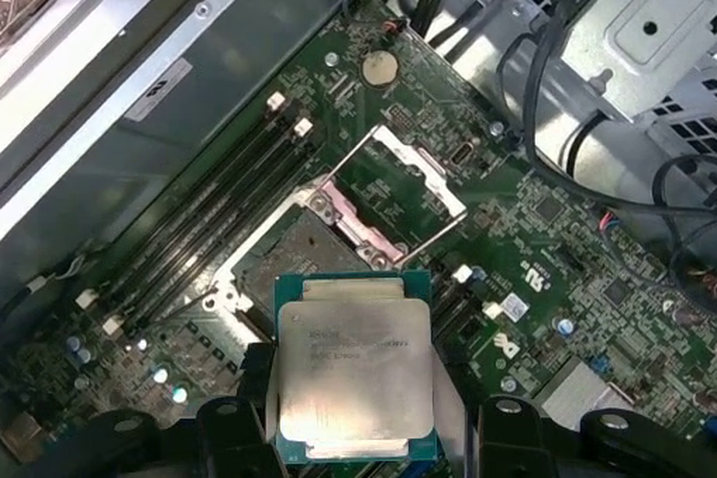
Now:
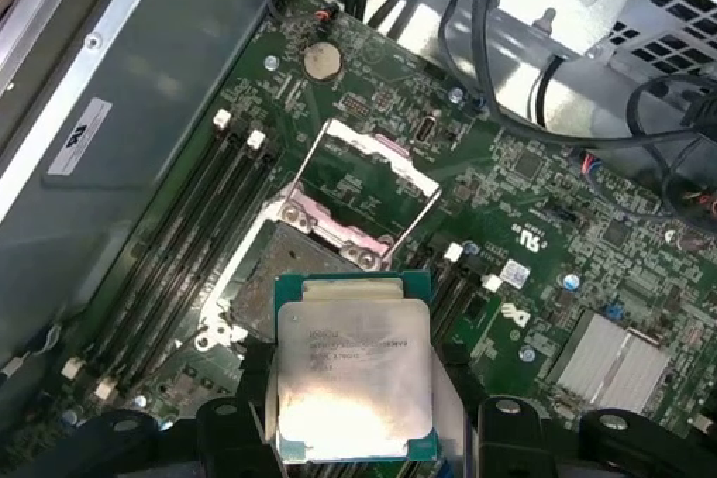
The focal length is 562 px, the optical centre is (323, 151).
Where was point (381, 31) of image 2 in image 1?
[439, 52]
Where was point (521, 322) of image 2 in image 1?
[510, 353]
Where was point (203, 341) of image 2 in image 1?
[210, 303]
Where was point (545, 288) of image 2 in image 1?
[539, 327]
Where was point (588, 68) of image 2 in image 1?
[626, 131]
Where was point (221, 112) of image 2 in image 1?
[276, 94]
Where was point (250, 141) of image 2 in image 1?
[297, 127]
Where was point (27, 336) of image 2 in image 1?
[56, 259]
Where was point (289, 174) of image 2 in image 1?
[325, 166]
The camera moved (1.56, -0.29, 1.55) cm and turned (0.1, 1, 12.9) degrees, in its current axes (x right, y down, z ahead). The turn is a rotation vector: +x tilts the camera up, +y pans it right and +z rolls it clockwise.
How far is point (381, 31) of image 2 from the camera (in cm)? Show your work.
In image 1: (439, 52)
Lens distortion: small
With the camera's turn undone = (439, 52) rotated by (-0.1, -1, -12.9) degrees = (404, 31)
Parallax in x = 404 - 381 = 23 px
Pixels from centre = 404 - 323 = 81 px
Depth = (focal length × move right - pixels from centre × move ahead) / parallax = (562 × 1.56 - 81 × 1.55) / 23 = (876.72 - 125.55) / 23 = 751.17 / 23 = 32.7 cm
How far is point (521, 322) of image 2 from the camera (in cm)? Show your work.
In image 1: (510, 353)
Lens distortion: small
With the camera's turn undone = (510, 353) rotated by (-0.1, -1, -12.9) degrees = (539, 307)
Parallax in x = 539 - 521 = 18 px
Pixels from centre = 539 - 323 = 216 px
Depth = (focal length × move right - pixels from centre × move ahead) / parallax = (562 × 1.56 - 216 × 1.55) / 18 = (876.72 - 334.8) / 18 = 541.92 / 18 = 30.1 cm
